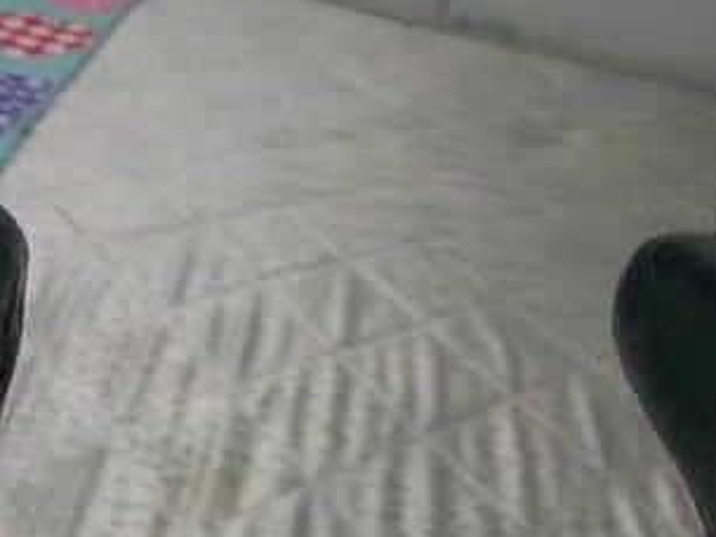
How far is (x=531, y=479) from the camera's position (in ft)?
2.28

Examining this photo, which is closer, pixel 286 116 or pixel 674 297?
pixel 674 297

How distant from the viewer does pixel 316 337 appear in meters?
0.76

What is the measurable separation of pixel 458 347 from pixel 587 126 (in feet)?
1.84

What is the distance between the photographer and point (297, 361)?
0.73 m

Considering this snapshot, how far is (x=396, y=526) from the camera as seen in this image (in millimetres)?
627

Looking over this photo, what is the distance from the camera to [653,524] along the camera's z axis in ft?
2.27

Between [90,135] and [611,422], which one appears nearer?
[611,422]

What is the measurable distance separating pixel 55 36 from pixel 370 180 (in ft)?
1.38

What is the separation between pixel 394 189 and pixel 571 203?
0.21m

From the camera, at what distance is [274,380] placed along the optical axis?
2.331 feet

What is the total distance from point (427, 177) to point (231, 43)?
0.35m

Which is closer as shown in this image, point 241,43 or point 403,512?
point 403,512

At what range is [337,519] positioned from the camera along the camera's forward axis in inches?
24.37

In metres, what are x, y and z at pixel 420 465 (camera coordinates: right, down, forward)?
(0.041, 0.135, 0.677)

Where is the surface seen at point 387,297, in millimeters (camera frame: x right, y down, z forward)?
(23, 24, 830)

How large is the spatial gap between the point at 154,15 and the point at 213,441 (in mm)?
745

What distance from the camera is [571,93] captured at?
52.80 inches

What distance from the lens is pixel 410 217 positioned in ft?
3.12

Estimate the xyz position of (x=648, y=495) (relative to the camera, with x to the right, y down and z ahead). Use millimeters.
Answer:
(205, 161, 713)

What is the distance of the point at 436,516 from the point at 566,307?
308 millimetres

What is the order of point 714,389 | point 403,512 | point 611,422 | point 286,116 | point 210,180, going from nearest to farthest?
point 714,389 < point 403,512 < point 611,422 < point 210,180 < point 286,116

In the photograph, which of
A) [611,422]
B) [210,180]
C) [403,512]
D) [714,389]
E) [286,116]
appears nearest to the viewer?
[714,389]
